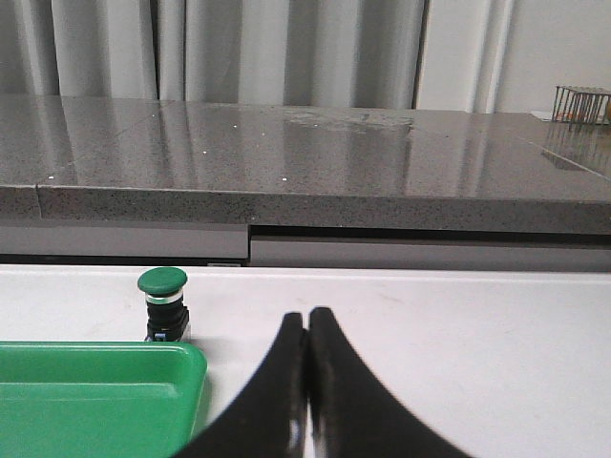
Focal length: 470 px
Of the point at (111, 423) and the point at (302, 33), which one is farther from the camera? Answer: point at (302, 33)
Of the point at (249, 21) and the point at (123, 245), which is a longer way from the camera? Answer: point at (249, 21)
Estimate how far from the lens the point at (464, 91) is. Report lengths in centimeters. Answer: 109.7
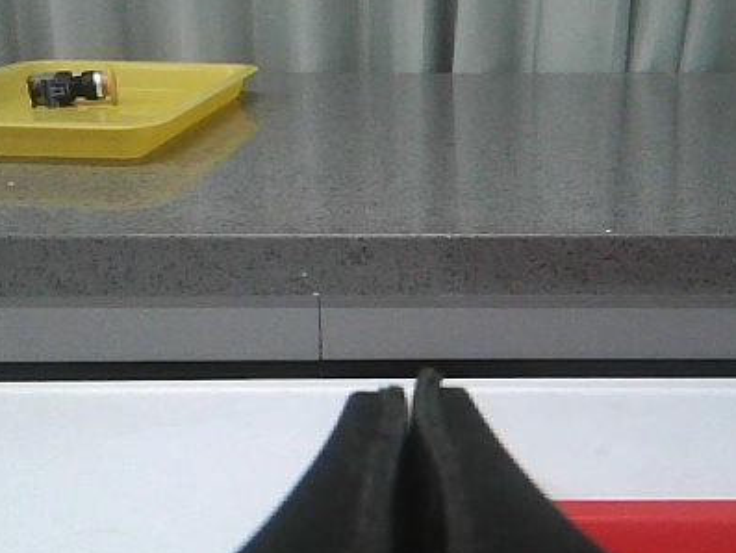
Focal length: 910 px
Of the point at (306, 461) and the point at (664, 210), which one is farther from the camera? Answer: point at (664, 210)
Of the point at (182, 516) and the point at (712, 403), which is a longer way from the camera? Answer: point at (712, 403)
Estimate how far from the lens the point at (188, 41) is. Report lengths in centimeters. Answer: 110.2
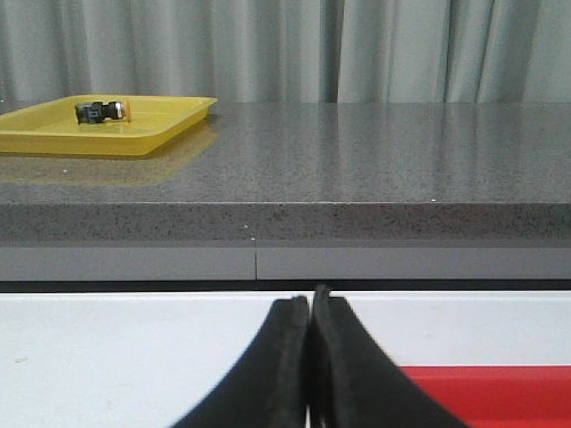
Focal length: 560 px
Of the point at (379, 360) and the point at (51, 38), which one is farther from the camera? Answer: point at (51, 38)
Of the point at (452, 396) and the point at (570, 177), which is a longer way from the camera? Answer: point at (570, 177)
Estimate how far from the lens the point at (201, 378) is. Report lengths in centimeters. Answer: 44.3
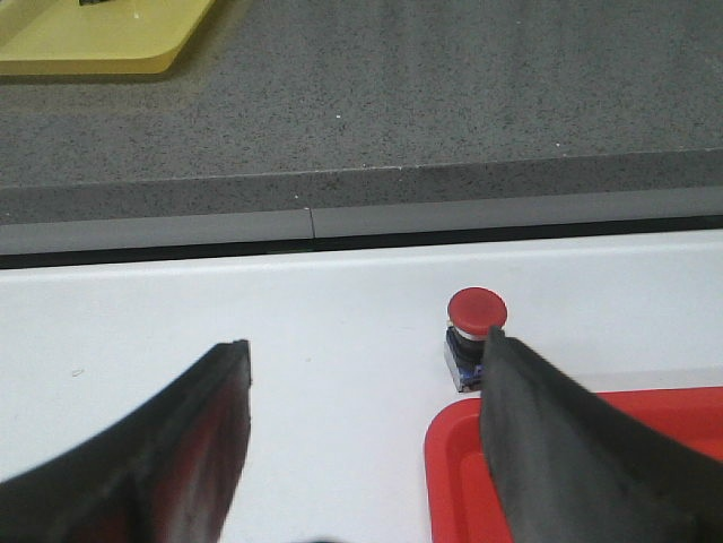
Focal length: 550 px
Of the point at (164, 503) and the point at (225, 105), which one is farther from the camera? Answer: point at (225, 105)
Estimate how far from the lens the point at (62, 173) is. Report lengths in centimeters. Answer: 46.7
